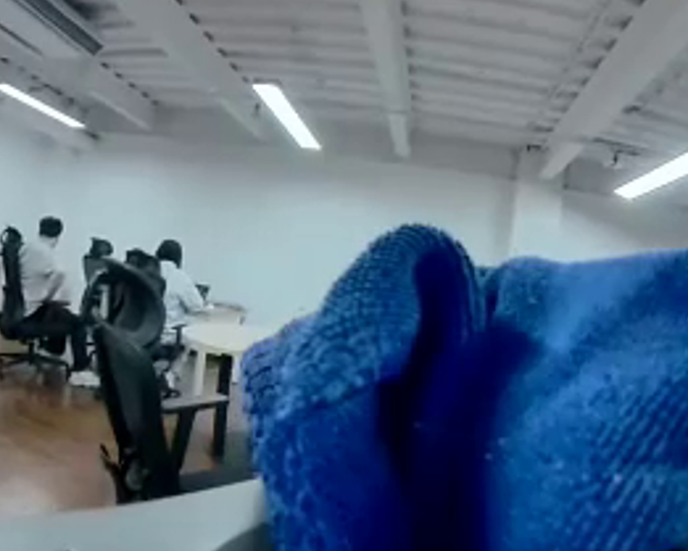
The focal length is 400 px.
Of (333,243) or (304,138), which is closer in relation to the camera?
(304,138)

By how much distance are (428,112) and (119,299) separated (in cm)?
316.6

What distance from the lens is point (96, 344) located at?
0.891m

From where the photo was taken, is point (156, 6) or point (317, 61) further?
point (317, 61)

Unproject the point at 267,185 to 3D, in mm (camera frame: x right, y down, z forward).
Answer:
(-778, -878, 4017)

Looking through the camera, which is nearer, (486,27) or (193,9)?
(486,27)

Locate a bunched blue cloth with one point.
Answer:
[517,460]

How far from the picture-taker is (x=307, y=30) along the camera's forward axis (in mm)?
2612

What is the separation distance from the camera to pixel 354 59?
9.376 ft

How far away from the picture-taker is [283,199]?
3.978 m

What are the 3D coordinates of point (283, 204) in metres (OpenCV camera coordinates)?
(-0.606, -0.689, 3.976)

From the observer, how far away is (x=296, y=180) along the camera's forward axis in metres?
3.959

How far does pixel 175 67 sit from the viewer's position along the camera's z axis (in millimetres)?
3507

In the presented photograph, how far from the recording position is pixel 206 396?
1.357 m

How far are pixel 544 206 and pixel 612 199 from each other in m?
0.726

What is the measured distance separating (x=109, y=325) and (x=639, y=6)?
258.8cm

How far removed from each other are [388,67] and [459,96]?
0.856 meters

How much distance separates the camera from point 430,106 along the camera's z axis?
10.760 feet
